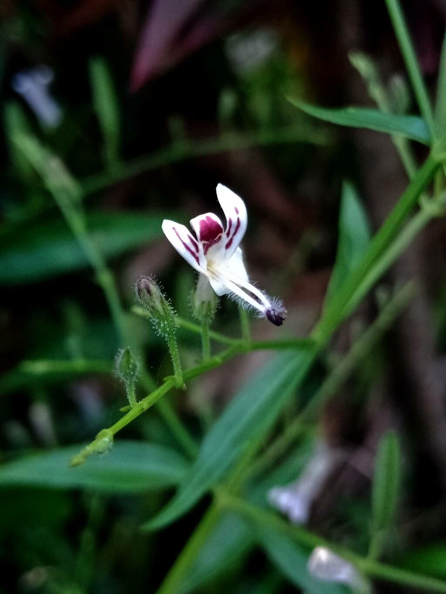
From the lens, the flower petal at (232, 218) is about 99 millimetres away.
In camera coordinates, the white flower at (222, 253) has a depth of 102 millimetres.
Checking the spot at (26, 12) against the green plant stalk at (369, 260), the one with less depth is the green plant stalk at (369, 260).
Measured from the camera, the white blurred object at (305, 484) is 153 millimetres away.
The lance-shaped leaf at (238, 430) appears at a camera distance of 119 millimetres.
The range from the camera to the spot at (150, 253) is 163 millimetres.
